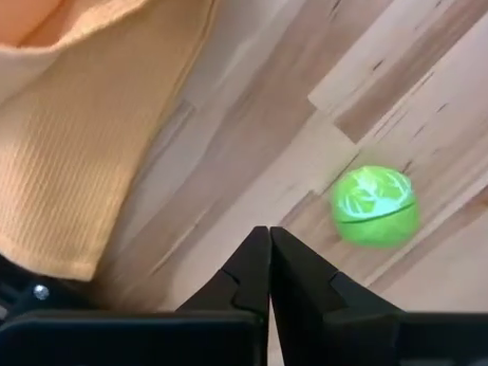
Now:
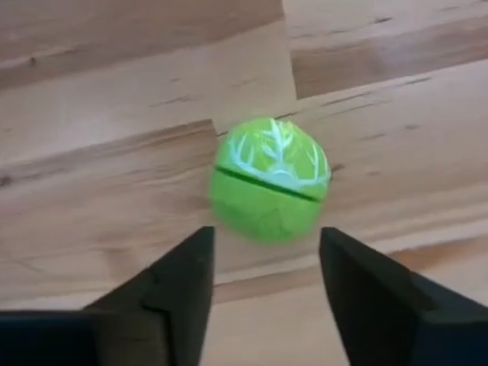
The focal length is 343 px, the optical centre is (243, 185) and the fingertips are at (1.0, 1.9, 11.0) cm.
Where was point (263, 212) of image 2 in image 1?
[385, 231]
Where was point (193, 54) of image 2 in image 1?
[280, 162]
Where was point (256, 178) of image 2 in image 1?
[370, 217]
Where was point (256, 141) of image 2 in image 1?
[355, 197]
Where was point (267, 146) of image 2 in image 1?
[364, 196]
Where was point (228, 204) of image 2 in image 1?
[363, 239]
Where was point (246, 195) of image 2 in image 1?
[370, 229]
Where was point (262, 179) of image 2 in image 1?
[374, 216]
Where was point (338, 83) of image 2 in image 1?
[375, 117]
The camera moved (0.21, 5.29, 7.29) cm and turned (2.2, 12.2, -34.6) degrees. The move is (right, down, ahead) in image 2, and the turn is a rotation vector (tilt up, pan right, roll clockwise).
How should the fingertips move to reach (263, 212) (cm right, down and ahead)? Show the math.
Match in image 1: (385, 231)
Lens distortion: small
With the camera's turn undone = (385, 231) rotated by (-2.2, -12.2, 34.6) degrees = (259, 290)
Parallax in y = 290 - 212 = 78 px
Pixels from centre = 290 - 185 = 105 px
Depth = (focal length * move down - pixels from centre * move ahead) / parallax = (343 * 5.29 - 105 * 7.29) / 78 = (1814.47 - 765.45) / 78 = 1049.02 / 78 = 13.4 cm
Right of the camera = (x - centre x) * depth / focal length = (263 - 243) * 13.4 / 343 = 0.8 cm
Down from the camera = (y - centre y) * depth / focal length = (212 - 185) * 13.4 / 343 = 1.1 cm
Offset = (right, down, depth) - fingertips = (0.8, 1.1, 13.4) - (1.0, 1.9, 11.0) = (-0.2, -0.8, 2.4) cm
Between the fingers? no
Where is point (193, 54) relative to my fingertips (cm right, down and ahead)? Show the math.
Match in image 1: (280, 162)
Lens distortion: small
With the camera's turn undone = (280, 162) rotated by (-2.2, -12.2, 34.6) degrees = (214, 178)
Parallax in y = 178 - 54 = 124 px
Pixels from centre = 178 - 185 = -7 px
Depth = (focal length * move down - pixels from centre * move ahead) / parallax = (343 * 5.29 - (-7) * 7.29) / 124 = (1814.47 - (-51.03)) / 124 = 1865.5 / 124 = 15.0 cm
Right of the camera = (x - centre x) * depth / focal length = (193 - 243) * 15.0 / 343 = -2.2 cm
Down from the camera = (y - centre y) * depth / focal length = (54 - 185) * 15.0 / 343 = -5.7 cm
Offset = (right, down, depth) - fingertips = (-2.2, -5.7, 15.0) - (1.0, 1.9, 11.0) = (-3.2, -7.6, 4.0) cm
Between the fingers? no
